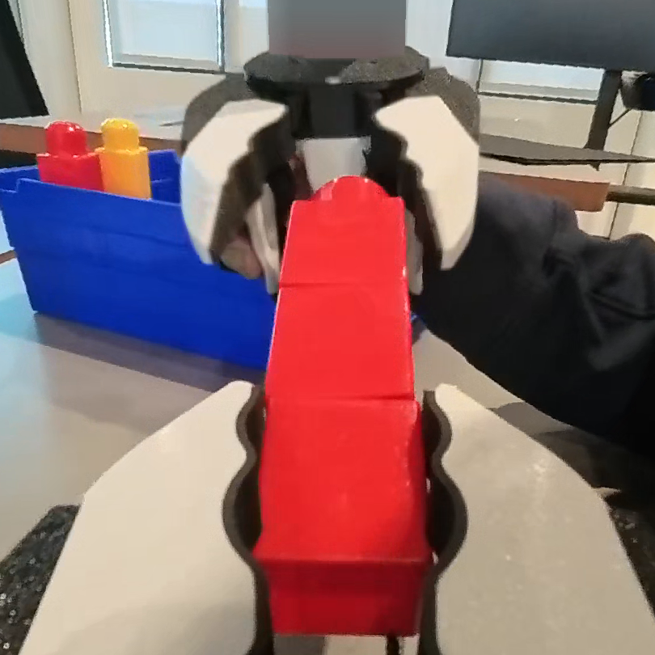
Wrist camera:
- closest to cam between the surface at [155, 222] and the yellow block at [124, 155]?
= surface at [155, 222]
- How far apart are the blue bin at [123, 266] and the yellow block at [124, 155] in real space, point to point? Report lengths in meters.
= 0.110
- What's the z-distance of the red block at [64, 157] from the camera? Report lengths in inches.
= 18.9
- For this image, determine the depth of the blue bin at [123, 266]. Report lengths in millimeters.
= 462
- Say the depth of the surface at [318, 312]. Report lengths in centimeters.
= 15.1
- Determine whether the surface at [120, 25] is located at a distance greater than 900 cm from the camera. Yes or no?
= no
